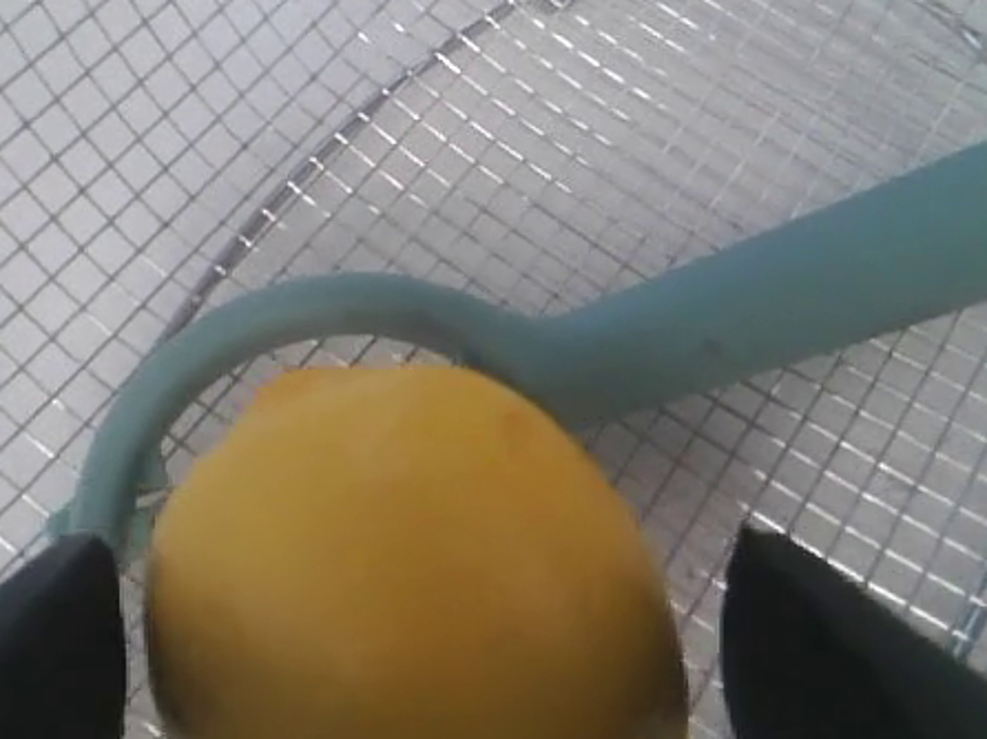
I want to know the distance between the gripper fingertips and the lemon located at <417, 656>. My estimate: 28 millimetres.
